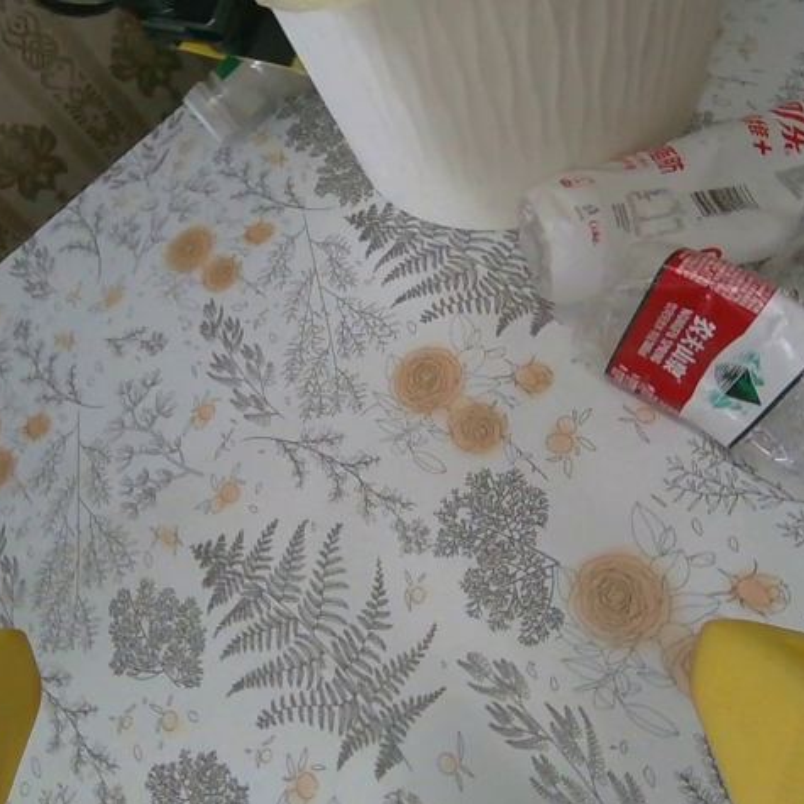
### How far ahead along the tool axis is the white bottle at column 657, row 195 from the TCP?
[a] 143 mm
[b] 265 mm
b

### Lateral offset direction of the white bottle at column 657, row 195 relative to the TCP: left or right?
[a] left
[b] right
b

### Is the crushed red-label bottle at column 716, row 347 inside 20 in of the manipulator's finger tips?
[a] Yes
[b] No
a

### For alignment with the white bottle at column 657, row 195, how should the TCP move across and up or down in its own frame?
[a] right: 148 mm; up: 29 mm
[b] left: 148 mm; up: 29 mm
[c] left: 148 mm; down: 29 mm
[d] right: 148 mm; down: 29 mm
a

